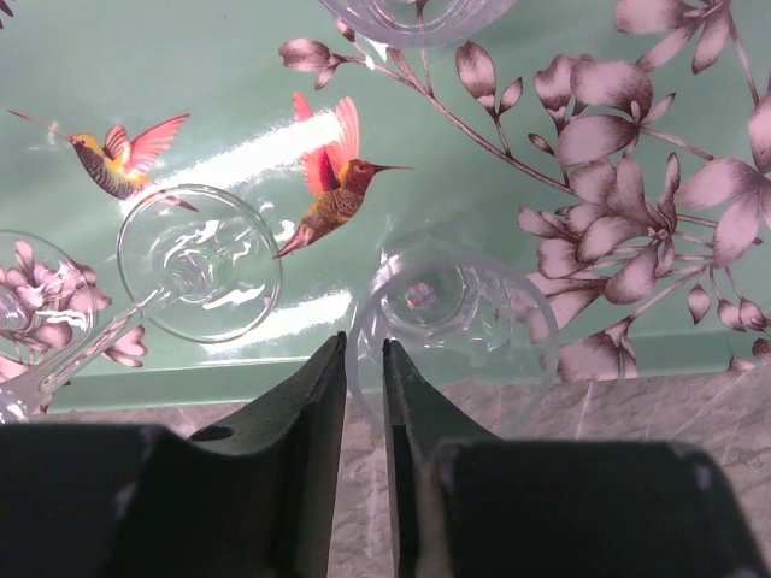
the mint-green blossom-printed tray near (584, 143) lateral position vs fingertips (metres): 0.08 to the right
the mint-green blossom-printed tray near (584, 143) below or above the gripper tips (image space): above
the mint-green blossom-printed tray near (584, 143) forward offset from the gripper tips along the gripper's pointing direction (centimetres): 8
